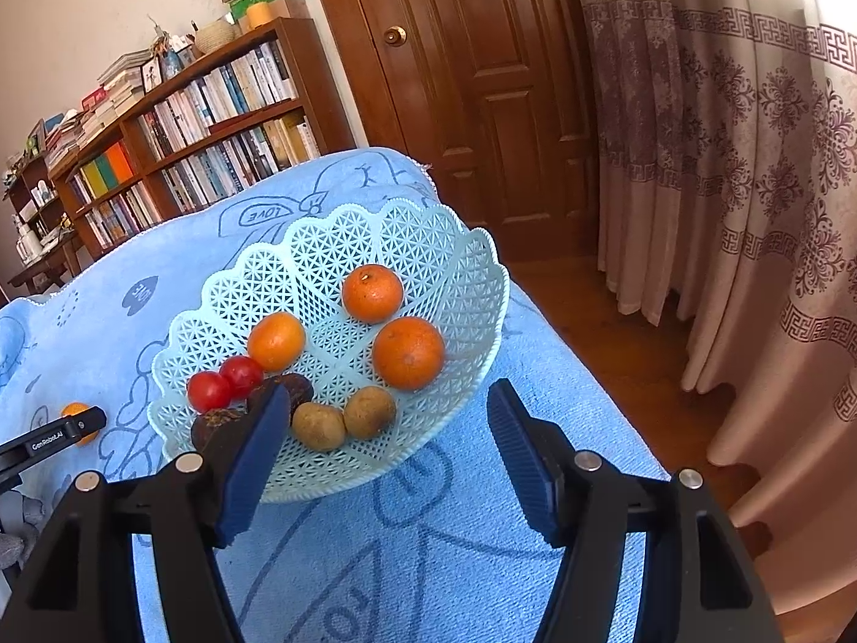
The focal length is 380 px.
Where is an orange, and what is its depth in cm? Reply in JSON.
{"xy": [407, 350], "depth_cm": 18.4}
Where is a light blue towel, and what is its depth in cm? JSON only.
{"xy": [420, 572], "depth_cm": 12.1}
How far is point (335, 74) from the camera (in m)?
1.14
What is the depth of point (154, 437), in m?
0.22
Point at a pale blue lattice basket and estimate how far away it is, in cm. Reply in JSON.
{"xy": [454, 281], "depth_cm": 22.2}
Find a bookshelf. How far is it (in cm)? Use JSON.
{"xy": [315, 110], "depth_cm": 103.9}
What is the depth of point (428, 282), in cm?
24.3
